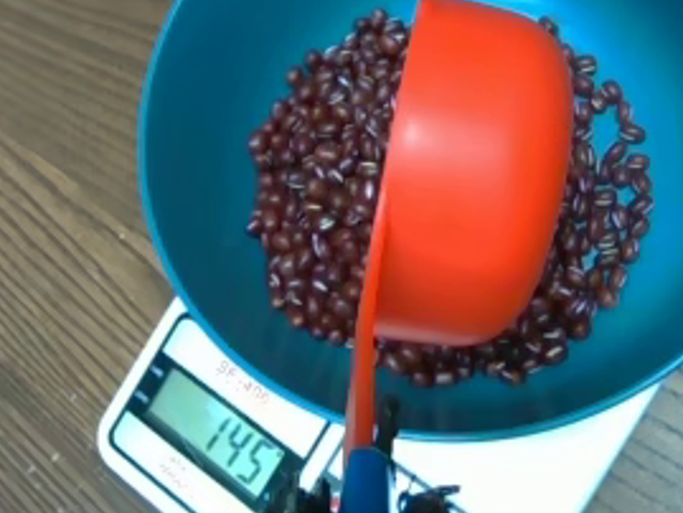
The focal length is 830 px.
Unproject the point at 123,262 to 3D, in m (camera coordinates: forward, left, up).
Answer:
(0.333, 0.086, -0.002)

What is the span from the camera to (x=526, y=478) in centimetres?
25.0

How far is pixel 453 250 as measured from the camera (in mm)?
138

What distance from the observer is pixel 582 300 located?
0.771 feet

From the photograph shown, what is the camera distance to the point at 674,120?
239 millimetres

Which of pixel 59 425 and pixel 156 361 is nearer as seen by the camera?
pixel 156 361

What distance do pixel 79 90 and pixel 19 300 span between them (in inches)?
3.68

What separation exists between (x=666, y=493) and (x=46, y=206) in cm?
26.2

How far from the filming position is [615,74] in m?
0.252

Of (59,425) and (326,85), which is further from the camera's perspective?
(59,425)

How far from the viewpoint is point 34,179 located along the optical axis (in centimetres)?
35.5

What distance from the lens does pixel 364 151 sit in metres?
0.248

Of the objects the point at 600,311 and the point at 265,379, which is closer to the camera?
the point at 265,379

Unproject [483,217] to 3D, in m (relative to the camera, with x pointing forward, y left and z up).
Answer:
(0.136, -0.024, 0.007)

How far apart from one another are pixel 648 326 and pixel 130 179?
215mm

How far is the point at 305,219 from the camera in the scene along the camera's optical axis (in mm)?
246

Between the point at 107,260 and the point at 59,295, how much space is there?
2.4 cm

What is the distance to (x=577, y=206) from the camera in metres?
0.241

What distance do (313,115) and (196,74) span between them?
0.130 feet

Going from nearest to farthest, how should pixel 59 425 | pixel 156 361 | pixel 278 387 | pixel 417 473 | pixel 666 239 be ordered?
1. pixel 278 387
2. pixel 666 239
3. pixel 417 473
4. pixel 156 361
5. pixel 59 425

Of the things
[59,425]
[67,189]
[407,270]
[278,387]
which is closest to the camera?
[407,270]

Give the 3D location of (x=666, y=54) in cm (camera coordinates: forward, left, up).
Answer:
(23.8, -9.7, 6.0)
